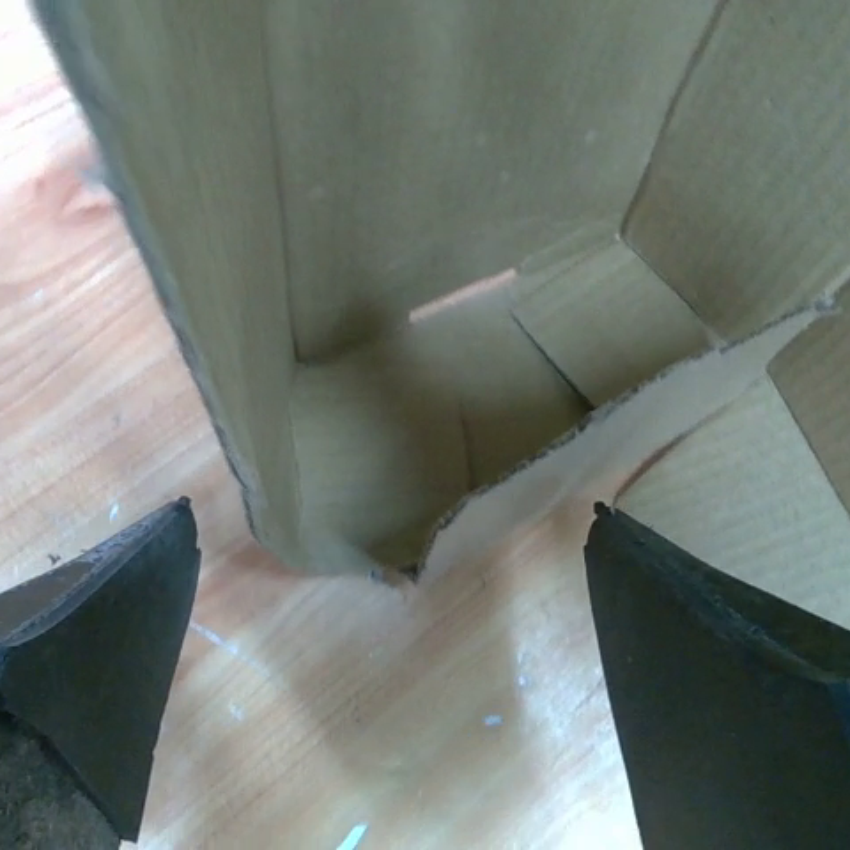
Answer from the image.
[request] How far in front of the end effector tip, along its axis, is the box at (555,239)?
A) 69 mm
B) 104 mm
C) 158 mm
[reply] A)
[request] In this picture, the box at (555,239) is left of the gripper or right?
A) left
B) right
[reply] B)
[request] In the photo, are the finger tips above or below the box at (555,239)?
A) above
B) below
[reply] B)
